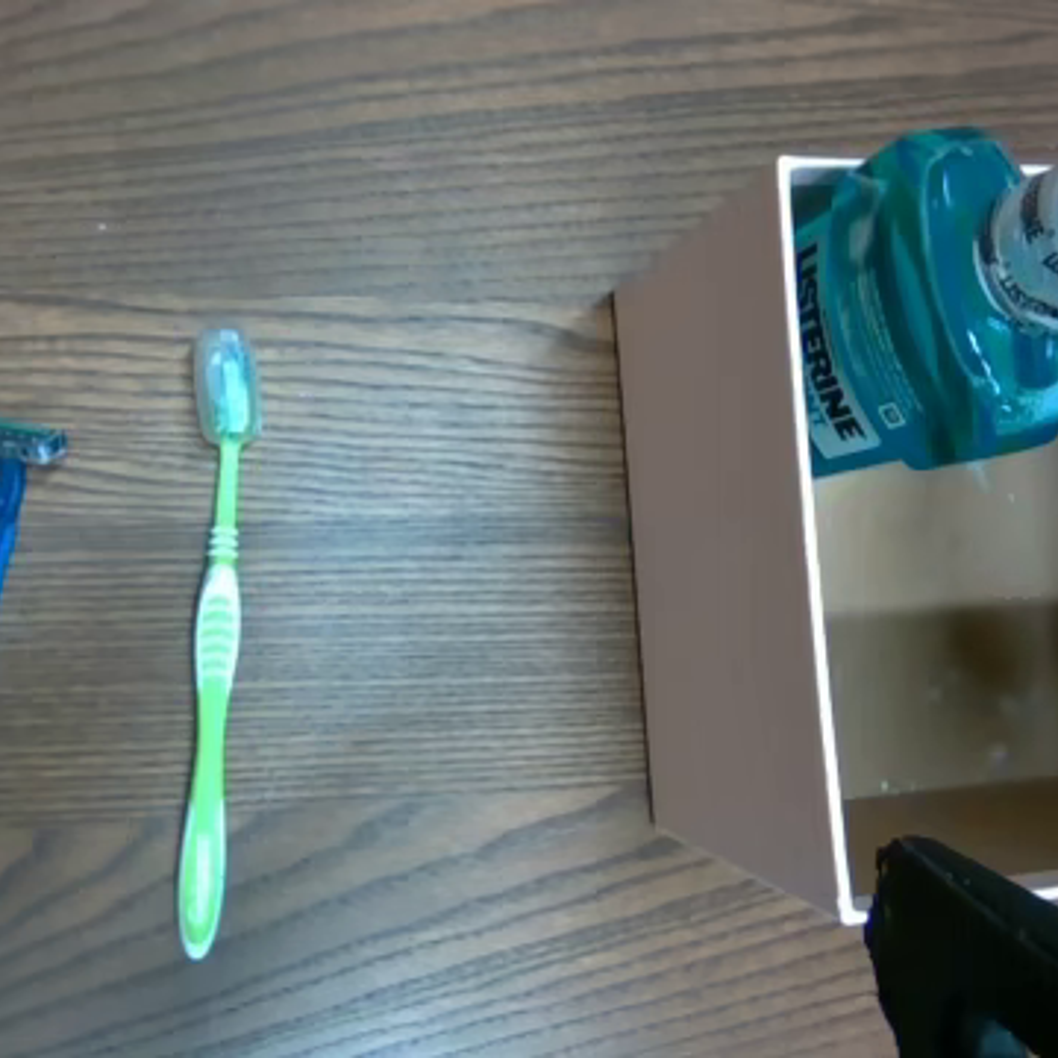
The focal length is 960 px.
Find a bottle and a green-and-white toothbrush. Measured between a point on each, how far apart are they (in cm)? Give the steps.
Bottle: pixel (968, 263), depth ~ 19.5 cm
Green-and-white toothbrush: pixel (221, 351), depth ~ 28.1 cm
Difference across the image ~ 17.0 cm
Depth difference = 28.1 - 19.5 = 8.6 cm
Straight-line distance = sqrt(difference across the image**2 + depth difference**2) = sqrt(17.0**2 + 8.6**2) = 19.1 cm
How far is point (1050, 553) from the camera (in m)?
0.356
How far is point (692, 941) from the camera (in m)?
0.317
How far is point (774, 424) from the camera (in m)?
0.235
